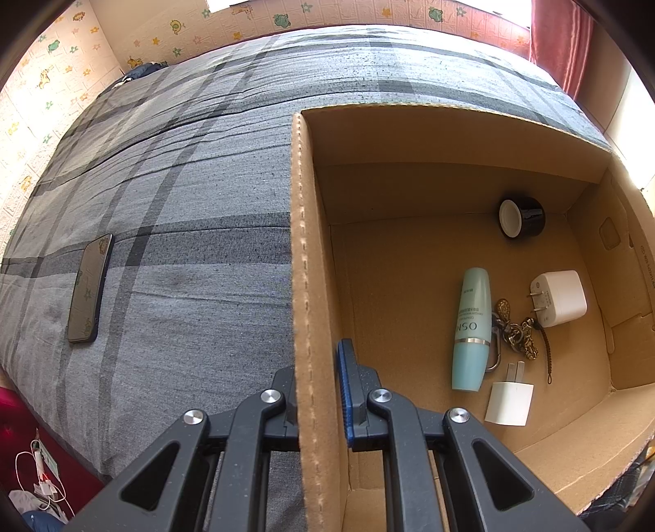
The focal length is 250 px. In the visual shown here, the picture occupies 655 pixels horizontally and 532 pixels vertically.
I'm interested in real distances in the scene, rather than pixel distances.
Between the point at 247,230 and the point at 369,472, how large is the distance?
22.3 centimetres

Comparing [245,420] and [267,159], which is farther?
[267,159]

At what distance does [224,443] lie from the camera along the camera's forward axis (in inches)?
2.50

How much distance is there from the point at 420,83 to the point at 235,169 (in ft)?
1.13

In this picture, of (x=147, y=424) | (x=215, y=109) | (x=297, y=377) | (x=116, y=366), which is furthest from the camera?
(x=215, y=109)

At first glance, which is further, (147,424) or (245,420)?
(147,424)

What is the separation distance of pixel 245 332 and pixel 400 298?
0.388 ft

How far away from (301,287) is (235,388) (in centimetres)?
13.2

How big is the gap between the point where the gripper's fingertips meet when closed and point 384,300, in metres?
0.07

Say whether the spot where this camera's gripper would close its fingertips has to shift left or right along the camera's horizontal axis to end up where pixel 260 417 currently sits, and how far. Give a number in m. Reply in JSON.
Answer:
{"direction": "left", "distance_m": 0.019}

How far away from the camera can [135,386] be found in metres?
0.17

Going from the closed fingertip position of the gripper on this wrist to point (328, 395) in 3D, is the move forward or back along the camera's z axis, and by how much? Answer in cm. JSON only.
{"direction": "back", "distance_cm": 5.5}

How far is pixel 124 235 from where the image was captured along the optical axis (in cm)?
24.7

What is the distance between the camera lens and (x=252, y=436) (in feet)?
0.20

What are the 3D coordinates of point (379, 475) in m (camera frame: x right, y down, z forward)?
(0.038, 0.132, 0.133)

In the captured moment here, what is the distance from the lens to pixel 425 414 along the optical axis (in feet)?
0.24

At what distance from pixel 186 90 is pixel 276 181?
0.52 metres

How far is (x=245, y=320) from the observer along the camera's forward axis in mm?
187

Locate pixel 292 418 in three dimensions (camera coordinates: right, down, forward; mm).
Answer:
(-10, 44, 73)

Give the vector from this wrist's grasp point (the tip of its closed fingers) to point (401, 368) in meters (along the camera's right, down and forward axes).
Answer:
(0.054, 0.024, 0.030)

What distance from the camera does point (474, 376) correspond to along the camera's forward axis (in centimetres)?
13.2

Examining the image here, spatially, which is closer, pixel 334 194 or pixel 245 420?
pixel 245 420

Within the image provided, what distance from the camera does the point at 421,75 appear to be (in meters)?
0.33

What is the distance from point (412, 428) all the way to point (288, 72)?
22.73 inches

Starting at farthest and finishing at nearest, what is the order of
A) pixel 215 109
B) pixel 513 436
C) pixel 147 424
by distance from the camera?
pixel 215 109 → pixel 147 424 → pixel 513 436

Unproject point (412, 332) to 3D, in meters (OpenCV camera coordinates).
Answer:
(0.063, 0.035, 0.169)

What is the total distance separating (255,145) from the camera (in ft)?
0.92
